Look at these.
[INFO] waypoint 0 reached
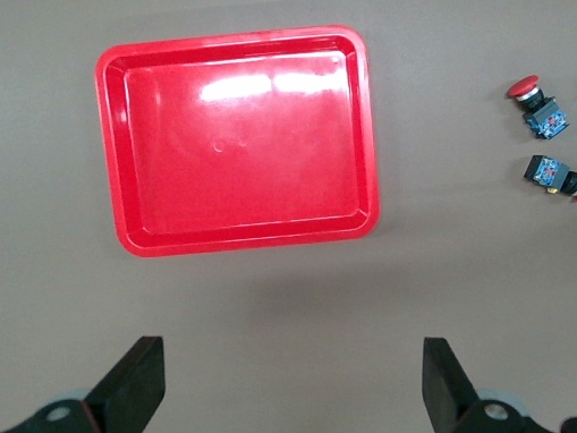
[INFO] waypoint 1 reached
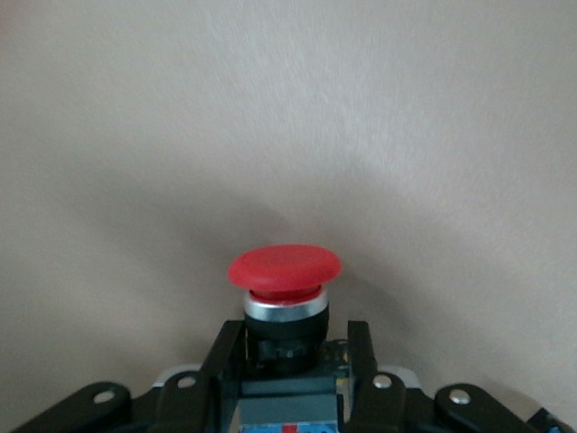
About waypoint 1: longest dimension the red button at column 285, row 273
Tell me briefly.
Around 3.6 centimeters, longest side.
